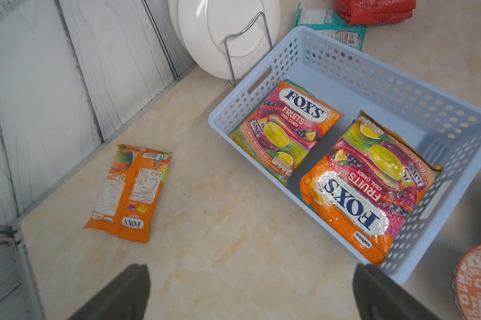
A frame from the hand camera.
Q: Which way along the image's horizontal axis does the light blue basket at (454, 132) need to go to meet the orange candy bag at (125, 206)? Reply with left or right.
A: left
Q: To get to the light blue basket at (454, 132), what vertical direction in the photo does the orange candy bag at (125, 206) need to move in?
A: up
